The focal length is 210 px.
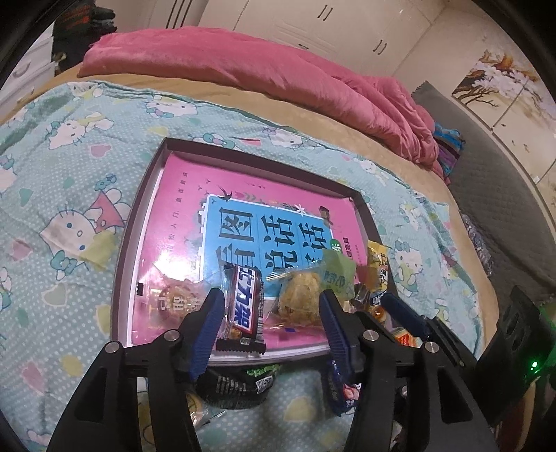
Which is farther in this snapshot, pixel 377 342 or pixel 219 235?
pixel 219 235

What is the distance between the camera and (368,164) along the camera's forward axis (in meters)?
0.478

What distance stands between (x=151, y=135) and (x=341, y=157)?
14.54 inches

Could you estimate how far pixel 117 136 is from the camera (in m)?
0.211

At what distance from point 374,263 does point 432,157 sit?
3.684 ft

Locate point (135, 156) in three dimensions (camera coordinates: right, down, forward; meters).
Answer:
(-0.168, -0.099, 0.206)

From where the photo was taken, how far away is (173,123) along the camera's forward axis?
0.267m

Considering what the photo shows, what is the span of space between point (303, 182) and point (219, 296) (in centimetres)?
23.4

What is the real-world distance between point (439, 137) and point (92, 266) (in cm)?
187.1

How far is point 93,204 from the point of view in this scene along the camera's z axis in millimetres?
160

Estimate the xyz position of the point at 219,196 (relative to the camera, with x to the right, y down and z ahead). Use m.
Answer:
(-0.062, -0.047, 0.233)

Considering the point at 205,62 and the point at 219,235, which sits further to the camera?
the point at 205,62

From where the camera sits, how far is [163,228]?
0.184 m

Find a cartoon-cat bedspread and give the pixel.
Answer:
(70, 195)

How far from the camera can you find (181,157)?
0.229 meters

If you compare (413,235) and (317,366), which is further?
(413,235)

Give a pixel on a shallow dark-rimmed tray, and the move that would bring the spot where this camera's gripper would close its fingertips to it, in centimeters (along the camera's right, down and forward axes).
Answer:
[139, 223], offset (-12.3, -4.9, 3.8)

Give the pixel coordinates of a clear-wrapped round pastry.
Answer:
[174, 296]

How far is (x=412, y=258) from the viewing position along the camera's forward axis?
34.8 centimetres

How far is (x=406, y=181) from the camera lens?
58.7cm

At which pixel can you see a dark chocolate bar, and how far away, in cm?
[243, 306], 16.3 cm
